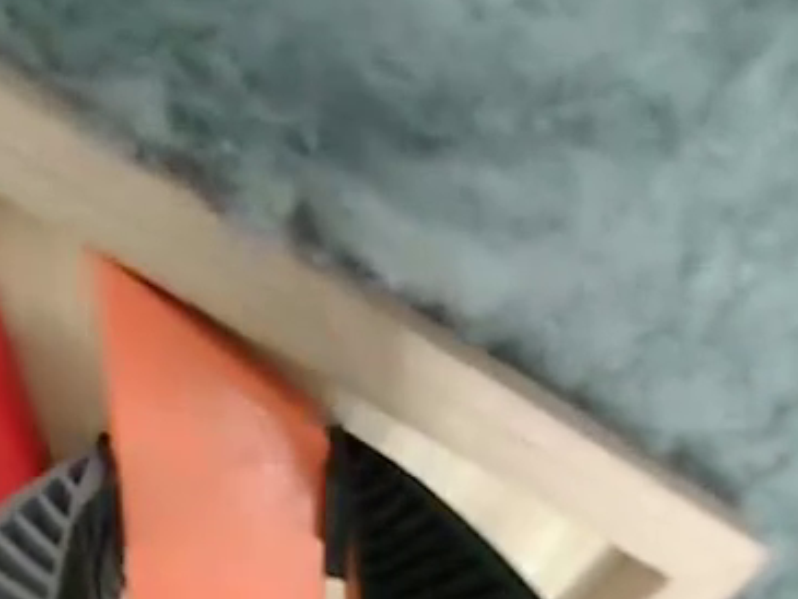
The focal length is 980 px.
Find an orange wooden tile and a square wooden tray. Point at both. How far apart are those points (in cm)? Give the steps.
Orange wooden tile: at (219, 558), depth ≈ 12.0 cm
Square wooden tray: at (219, 250), depth ≈ 10.4 cm
Difference in the image plane ≈ 3.6 cm
Depth difference = 12.0 - 10.4 = 1.6 cm
Total distance = sqrt(difference in the image plane^2 + depth difference^2) = sqrt(3.6^2 + 1.6^2) = 3.9 cm
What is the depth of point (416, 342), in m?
0.110
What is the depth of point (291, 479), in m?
0.116
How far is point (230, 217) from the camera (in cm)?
10.6
